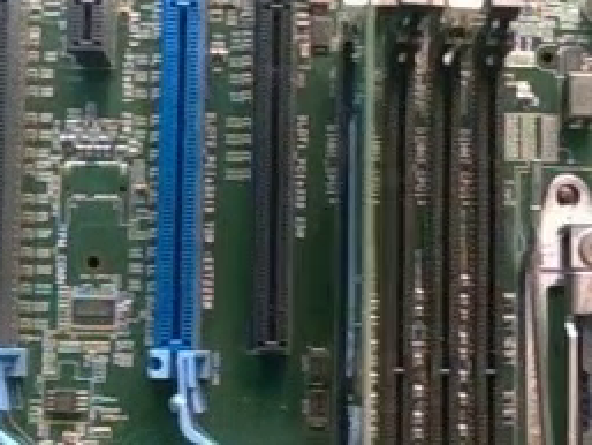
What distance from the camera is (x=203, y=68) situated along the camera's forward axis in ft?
0.70

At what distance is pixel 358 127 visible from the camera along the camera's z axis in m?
0.20

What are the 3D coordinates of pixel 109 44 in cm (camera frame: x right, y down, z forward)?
(-4.1, -3.9, 20.9)

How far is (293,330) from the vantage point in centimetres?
20.5

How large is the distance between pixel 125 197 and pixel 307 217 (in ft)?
0.14

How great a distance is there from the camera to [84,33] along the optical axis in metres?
0.21

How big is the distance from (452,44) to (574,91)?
0.101 feet

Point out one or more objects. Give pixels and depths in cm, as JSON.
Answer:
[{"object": "ram", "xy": [355, 347], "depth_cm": 18.8}]

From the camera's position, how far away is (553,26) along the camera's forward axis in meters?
0.22

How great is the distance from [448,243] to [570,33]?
5.8 centimetres

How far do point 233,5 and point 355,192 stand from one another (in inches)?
2.09

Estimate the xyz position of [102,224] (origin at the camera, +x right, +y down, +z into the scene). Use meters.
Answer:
(-0.044, 0.001, 0.208)

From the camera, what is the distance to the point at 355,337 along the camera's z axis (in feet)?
0.62

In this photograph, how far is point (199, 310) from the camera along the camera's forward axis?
202 millimetres

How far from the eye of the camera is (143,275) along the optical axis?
0.678 ft
